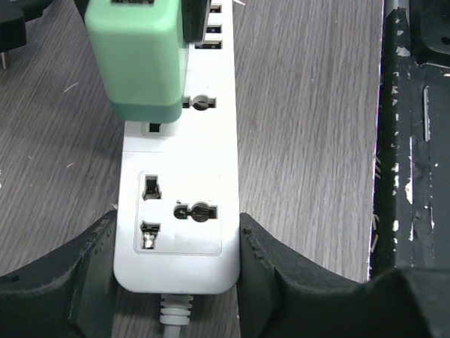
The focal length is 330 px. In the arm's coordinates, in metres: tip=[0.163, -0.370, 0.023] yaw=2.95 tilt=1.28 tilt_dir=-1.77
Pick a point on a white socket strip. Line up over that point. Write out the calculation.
White socket strip: at (175, 245)
Where the gripper would land: (175, 221)
Gap right in the image ≈ 0.000 m
Gap up in the image ≈ -0.016 m
Image right, in the arm's axes = (cos(yaw), sin(yaw)) = (cos(2.95), sin(2.95)) = (-0.982, 0.190)
Image up, in the arm's axes = (-sin(yaw), cos(yaw)) = (-0.190, -0.982)
Move = gap right × image right + gap up × image up = 0.000 × (-0.982, 0.190) + (-0.016) × (-0.190, -0.982) = (0.003, 0.016) m
Goal = tip + move = (0.163, -0.370) + (0.003, 0.016) = (0.166, -0.354) m
Distance to move = √(0.003² + 0.016²) = 0.016 m
Lined up before the move (within 0.02 m)? 0.016 < 0.02, so yes
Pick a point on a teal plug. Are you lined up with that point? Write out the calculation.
Teal plug: at (136, 28)
Where the gripper would land: (175, 221)
Gap right in the image ≈ -0.011 m
Gap up in the image ≈ 0.027 m
Image right, in the arm's axes = (cos(yaw), sin(yaw)) = (cos(2.95), sin(2.95)) = (-0.982, 0.190)
Image up, in the arm's axes = (-sin(yaw), cos(yaw)) = (-0.190, -0.982)
Move = gap right × image right + gap up × image up = -0.011 × (-0.982, 0.190) + 0.027 × (-0.190, -0.982) = (0.006, -0.029) m
Goal = tip + move = (0.163, -0.370) + (0.006, -0.029) = (0.169, -0.399) m
Distance to move = √(0.006² + (-0.029)²) = 0.030 m
Lined up (within 0.02 m)? 0.030 ≥ 0.02, so no
